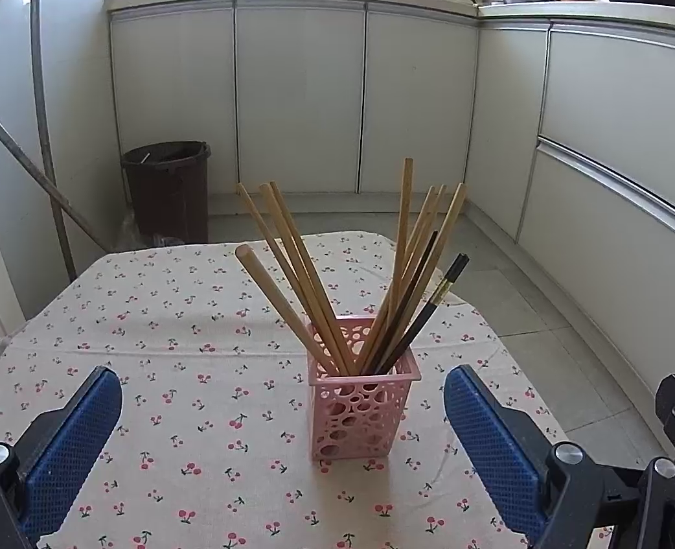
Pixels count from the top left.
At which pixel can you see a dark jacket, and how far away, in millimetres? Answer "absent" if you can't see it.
absent
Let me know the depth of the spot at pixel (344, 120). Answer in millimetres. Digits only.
1221
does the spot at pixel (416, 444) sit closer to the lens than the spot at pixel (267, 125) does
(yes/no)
Yes
